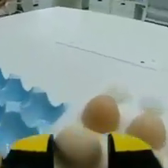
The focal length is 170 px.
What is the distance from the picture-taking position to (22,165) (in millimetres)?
68

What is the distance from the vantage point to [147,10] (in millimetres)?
2095

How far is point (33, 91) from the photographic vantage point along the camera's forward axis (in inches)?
8.05

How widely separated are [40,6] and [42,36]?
299.7cm

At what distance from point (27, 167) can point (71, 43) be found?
41.5 centimetres

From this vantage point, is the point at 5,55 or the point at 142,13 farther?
the point at 142,13

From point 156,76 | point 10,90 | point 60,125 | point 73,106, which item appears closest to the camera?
point 60,125

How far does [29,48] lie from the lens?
394mm

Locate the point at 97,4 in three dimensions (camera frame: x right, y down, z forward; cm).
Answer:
(22.1, -126.5, 242.0)

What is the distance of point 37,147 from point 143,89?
23.2 cm

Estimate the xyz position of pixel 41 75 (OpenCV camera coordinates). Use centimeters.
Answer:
(-7.7, -1.5, 29.4)

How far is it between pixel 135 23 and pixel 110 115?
2.467 ft

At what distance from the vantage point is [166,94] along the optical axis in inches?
10.69

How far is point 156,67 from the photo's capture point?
360mm

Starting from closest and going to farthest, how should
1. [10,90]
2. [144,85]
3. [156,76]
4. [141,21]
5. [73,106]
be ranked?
[73,106] < [10,90] < [144,85] < [156,76] < [141,21]

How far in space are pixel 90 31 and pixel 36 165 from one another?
0.556 metres

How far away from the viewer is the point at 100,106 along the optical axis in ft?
0.544

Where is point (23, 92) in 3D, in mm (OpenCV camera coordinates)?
(-81, 13, 213)

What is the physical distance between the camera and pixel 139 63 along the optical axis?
370 mm

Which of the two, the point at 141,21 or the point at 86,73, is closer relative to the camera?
the point at 86,73

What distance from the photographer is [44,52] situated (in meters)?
0.381

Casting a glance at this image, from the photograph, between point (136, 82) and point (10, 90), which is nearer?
point (10, 90)
